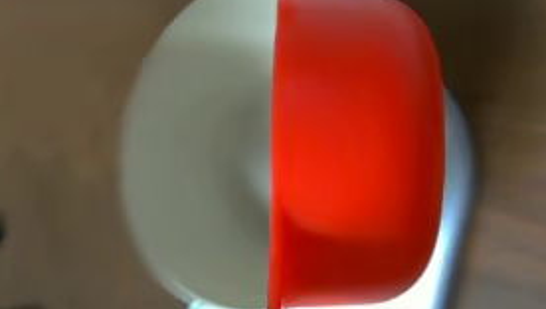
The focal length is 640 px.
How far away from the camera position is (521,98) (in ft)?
1.11

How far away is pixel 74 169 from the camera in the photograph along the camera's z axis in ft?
1.71

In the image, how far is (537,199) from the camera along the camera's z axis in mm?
324

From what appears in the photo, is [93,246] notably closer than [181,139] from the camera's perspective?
No

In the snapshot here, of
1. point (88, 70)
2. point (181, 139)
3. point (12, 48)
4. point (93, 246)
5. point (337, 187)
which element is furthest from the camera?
point (12, 48)

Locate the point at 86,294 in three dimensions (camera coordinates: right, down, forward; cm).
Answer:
(-14.3, 10.7, 48.9)

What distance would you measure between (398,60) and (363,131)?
1.4cm

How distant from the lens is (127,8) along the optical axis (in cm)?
52.2

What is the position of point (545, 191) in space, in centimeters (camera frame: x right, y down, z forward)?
(13.6, 1.8, 32.2)

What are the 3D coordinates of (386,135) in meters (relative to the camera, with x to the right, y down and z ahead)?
(0.017, -0.003, 0.097)

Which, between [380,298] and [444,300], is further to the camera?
[444,300]

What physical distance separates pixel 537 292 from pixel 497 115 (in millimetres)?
92

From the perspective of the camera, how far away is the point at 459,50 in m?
0.36

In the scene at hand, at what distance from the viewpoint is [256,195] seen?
372 millimetres

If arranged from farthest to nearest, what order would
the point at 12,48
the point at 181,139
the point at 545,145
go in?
the point at 12,48, the point at 181,139, the point at 545,145

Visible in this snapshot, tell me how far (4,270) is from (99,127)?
15.6cm

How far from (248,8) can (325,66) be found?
0.810ft

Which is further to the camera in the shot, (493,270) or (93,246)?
(93,246)

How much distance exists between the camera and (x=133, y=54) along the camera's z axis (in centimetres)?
50.9

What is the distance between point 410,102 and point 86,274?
439mm

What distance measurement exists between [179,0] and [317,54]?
411mm

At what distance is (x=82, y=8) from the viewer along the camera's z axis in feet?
1.82

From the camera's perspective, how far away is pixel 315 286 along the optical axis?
0.10 metres
